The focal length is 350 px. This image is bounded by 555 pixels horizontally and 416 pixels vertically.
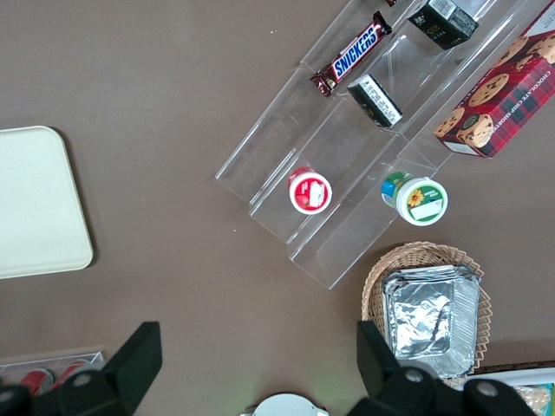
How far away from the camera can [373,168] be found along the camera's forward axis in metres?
0.58

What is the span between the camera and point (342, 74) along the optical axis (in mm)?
470

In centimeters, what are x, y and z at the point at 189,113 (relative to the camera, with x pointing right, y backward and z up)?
(-15.5, -57.0, 15.2)

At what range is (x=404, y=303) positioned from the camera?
607mm

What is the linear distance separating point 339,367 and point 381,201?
36.8 centimetres

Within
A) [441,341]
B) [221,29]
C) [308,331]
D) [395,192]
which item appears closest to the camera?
[395,192]

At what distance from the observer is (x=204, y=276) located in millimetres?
644

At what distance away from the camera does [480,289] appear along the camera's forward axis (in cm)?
62.3

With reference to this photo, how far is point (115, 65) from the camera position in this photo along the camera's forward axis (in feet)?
1.79

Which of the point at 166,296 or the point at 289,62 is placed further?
the point at 166,296

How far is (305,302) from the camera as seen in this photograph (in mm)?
665

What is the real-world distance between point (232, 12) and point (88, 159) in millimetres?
337

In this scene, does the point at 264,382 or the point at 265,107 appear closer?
the point at 265,107

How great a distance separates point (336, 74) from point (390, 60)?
140mm

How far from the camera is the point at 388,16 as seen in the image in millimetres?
505

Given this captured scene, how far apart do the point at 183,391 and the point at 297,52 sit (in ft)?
2.24

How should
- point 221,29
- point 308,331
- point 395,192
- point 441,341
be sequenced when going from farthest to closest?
point 308,331 > point 441,341 > point 221,29 > point 395,192

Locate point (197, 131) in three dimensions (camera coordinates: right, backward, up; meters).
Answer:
(-0.144, -0.578, 0.125)

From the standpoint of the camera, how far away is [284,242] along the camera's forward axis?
2.071 ft

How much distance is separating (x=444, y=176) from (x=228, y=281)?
435 millimetres

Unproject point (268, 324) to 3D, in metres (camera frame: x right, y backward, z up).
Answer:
(-0.028, -0.674, -0.234)

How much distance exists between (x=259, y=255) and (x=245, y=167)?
16.5 cm

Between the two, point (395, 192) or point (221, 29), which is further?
point (221, 29)
